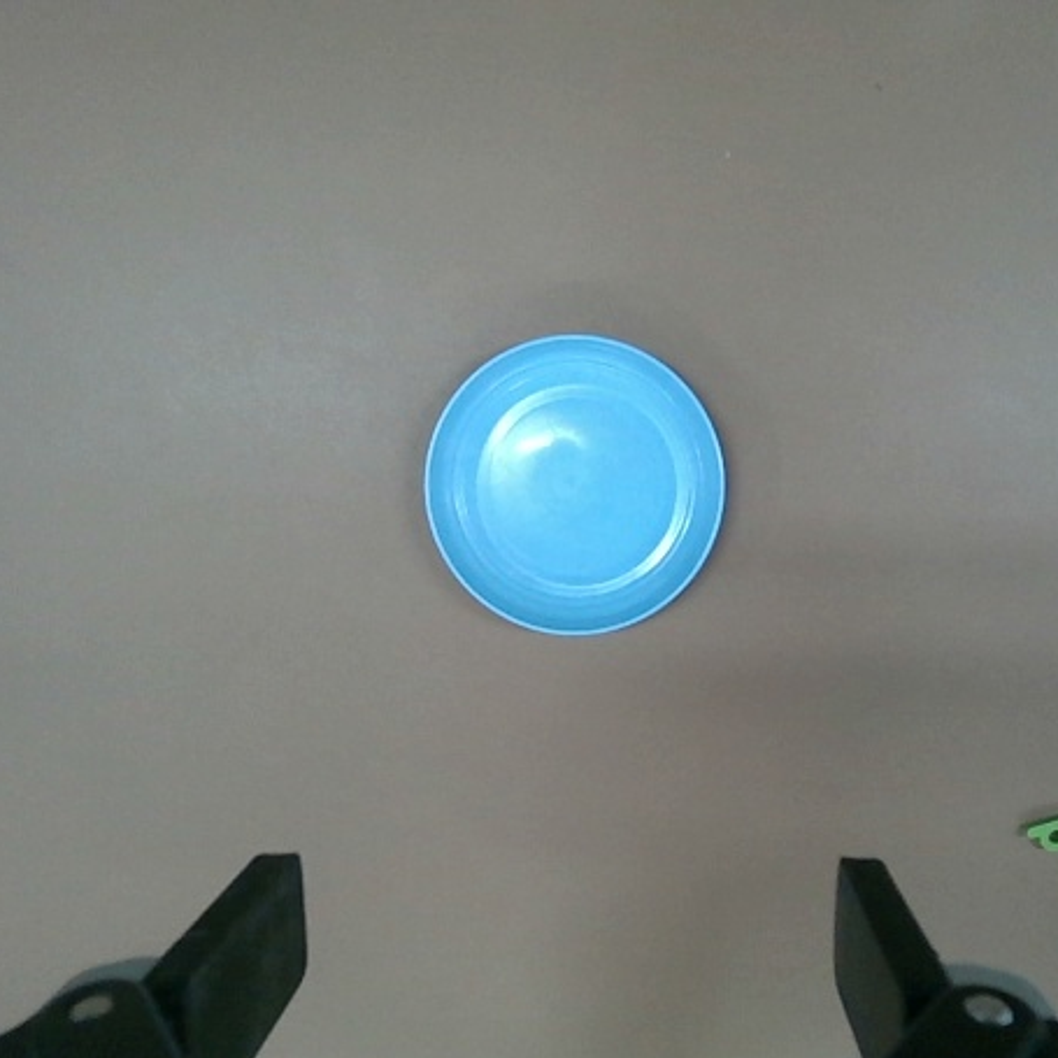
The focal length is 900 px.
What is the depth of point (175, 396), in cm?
61.0
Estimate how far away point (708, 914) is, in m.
0.669
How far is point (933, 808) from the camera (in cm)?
66.3
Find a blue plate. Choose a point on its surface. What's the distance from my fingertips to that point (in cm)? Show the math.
Where the fingertips would meet: pixel (569, 909), depth ≈ 16.4 cm
Blue plate: pixel (577, 487), depth ≈ 62.1 cm
Forward = object depth - fingertip depth = 62.1 - 16.4 = 45.7 cm
Right of the fingertips ≈ -2.3 cm
Down from the fingertips ≈ -11.8 cm
Straight-line distance = sqrt(forward^2 + right^2 + down^2) = sqrt(45.7^2 + (-2.3)^2 + (-11.8)^2) = 47.3 cm
